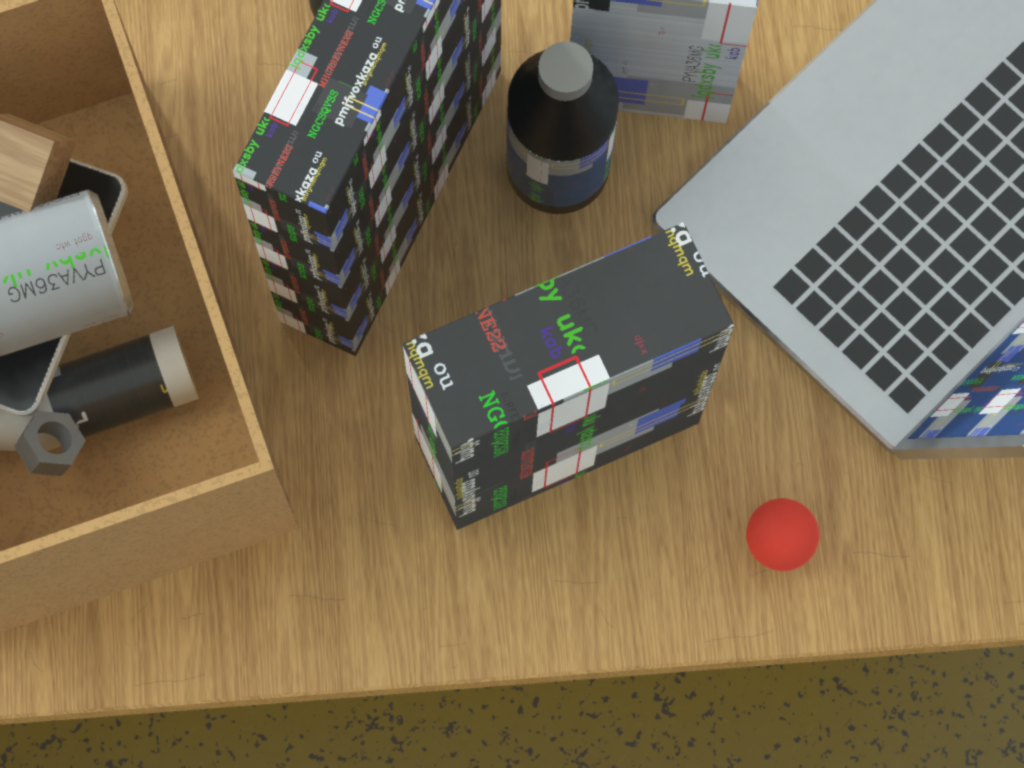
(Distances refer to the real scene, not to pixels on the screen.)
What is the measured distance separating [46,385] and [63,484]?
0.236ft

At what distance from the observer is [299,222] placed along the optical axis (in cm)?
123.6

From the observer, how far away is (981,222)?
147.8cm

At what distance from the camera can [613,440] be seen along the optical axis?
1.39 m

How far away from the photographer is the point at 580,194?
1462mm

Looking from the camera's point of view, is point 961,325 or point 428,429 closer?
point 428,429

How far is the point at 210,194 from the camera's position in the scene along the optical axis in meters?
1.49

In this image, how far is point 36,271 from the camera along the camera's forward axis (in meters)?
1.33

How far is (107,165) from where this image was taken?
1493mm

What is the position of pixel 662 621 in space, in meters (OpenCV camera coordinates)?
(0.088, 0.140, 1.430)

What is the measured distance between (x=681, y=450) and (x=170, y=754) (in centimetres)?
87.2

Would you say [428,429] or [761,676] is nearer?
[428,429]

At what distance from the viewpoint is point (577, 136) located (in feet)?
4.50

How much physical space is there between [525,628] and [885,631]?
21.2 centimetres

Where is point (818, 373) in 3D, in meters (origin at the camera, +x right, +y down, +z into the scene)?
(0.183, -0.006, 1.455)

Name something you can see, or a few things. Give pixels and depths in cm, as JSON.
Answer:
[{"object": "ball", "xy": [782, 534], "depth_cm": 140.0}, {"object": "bottle", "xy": [560, 128], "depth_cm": 136.8}]

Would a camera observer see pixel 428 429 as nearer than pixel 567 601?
Yes

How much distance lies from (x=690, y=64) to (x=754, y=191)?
103mm
